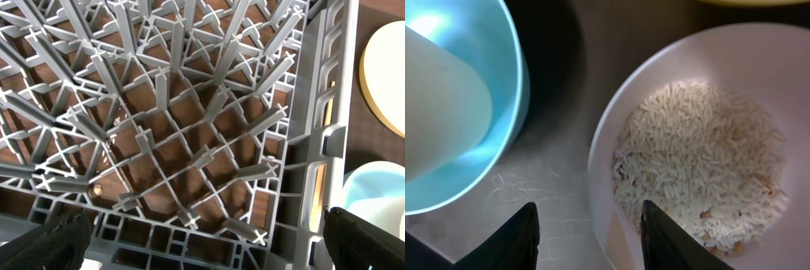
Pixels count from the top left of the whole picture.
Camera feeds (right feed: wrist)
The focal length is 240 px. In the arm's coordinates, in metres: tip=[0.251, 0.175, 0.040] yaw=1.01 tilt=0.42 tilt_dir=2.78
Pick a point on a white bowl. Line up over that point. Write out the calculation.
White bowl: pixel (797, 90)
Going straight down, the gripper lands at: (592, 190)
Gap right in the picture ≈ 0.101 m
Gap up in the picture ≈ 0.056 m
Picture right, in the arm's axes = (cos(yaw), sin(yaw)) = (cos(1.01), sin(1.01)) = (0.532, 0.847)
Picture up, in the arm's axes = (-sin(yaw), cos(yaw)) = (-0.847, 0.532)
Move = gap right * picture right + gap up * picture up = 0.101 * (0.532, 0.847) + 0.056 * (-0.847, 0.532) = (0.006, 0.115) m
Goal = tip + move = (0.251, 0.175) + (0.006, 0.115) = (0.257, 0.290) m
Length of the move = sqrt(0.006^2 + 0.115^2) = 0.115 m
Lined up already (within 0.02 m)? 0.115 >= 0.02, so no
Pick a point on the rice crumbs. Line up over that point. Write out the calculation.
Rice crumbs: pixel (700, 165)
Going straight down, the gripper lands at: (592, 190)
Gap right in the picture ≈ 0.058 m
Gap up in the picture ≈ 0.018 m
Picture right, in the arm's axes = (cos(yaw), sin(yaw)) = (cos(1.01), sin(1.01)) = (0.532, 0.847)
Picture up, in the arm's axes = (-sin(yaw), cos(yaw)) = (-0.847, 0.532)
Move = gap right * picture right + gap up * picture up = 0.058 * (0.532, 0.847) + 0.018 * (-0.847, 0.532) = (0.016, 0.059) m
Goal = tip + move = (0.251, 0.175) + (0.016, 0.059) = (0.267, 0.234) m
Length of the move = sqrt(0.016^2 + 0.059^2) = 0.061 m
Lined up already (within 0.02 m)? 0.061 >= 0.02, so no
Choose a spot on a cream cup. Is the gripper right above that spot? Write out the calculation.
Cream cup: pixel (415, 98)
Going straight down, the gripper lands at: (592, 190)
Gap right in the picture ≈ -0.051 m
Gap up in the picture ≈ 0.046 m
Picture right, in the arm's axes = (cos(yaw), sin(yaw)) = (cos(1.01), sin(1.01)) = (0.532, 0.847)
Picture up, in the arm's axes = (-sin(yaw), cos(yaw)) = (-0.847, 0.532)
Move = gap right * picture right + gap up * picture up = -0.051 * (0.532, 0.847) + 0.046 * (-0.847, 0.532) = (-0.066, -0.019) m
Goal = tip + move = (0.251, 0.175) + (-0.066, -0.019) = (0.185, 0.156) m
Length of the move = sqrt((-0.066)^2 + (-0.019)^2) = 0.069 m
Lined up (within 0.02 m)? 0.069 >= 0.02, so no
